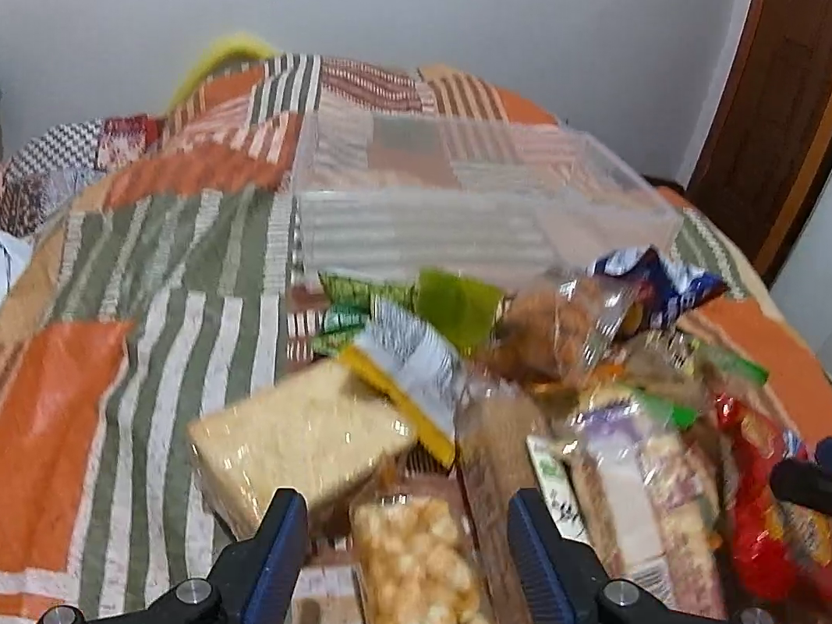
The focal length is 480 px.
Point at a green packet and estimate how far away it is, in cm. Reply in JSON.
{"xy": [345, 290], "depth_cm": 25.7}
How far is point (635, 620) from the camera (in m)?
0.063
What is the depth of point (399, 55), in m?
1.371
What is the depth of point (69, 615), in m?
0.058
